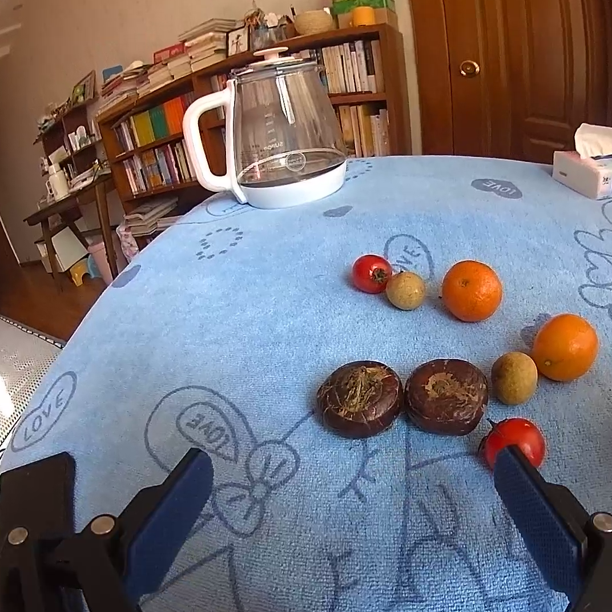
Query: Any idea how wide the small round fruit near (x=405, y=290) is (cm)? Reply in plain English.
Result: Just about 2.6 cm.
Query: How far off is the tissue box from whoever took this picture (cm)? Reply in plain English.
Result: Estimated at 34.3 cm.
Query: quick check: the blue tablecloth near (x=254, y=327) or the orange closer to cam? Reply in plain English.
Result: The orange is in front.
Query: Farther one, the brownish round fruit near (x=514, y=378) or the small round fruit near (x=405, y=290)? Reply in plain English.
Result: That's the small round fruit.
